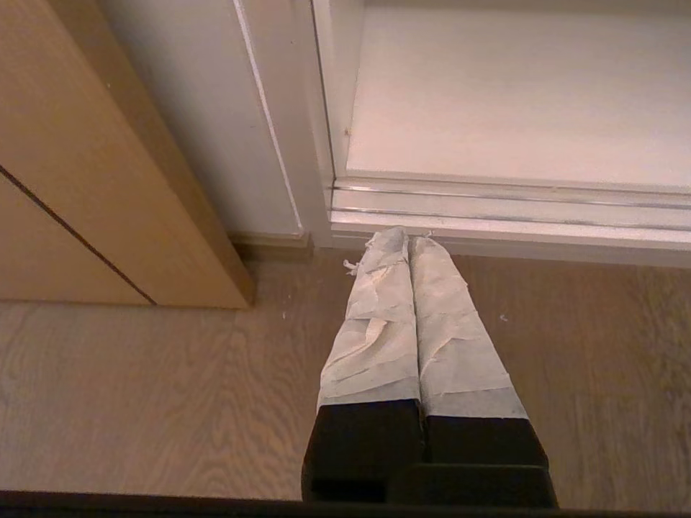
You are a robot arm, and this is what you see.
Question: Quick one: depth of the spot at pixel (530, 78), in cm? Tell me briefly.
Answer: Its depth is about 87.8 centimetres.

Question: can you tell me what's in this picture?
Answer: a gripper with tape-wrapped fingers is pointing down at a wood-look floor beside a white frame and a light wood panel.

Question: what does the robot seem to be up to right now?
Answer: no clear task, just pointing at the floor

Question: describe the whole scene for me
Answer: the view looks down at a brown wood-look floor, with a black gripper whose two fingers are wrapped in pale tape. a light wood panel stands on the left, and a white frame with shiny metal tracks runs along the upper right. beyond the tracks there's a plain white surface.

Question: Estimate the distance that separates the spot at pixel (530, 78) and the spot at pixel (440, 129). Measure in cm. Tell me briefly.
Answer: Around 22.1 centimetres.

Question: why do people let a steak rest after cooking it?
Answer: resting helps the meat hold on to more of its juices when you cut it.

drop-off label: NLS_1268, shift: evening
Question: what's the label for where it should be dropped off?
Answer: NLS_1268

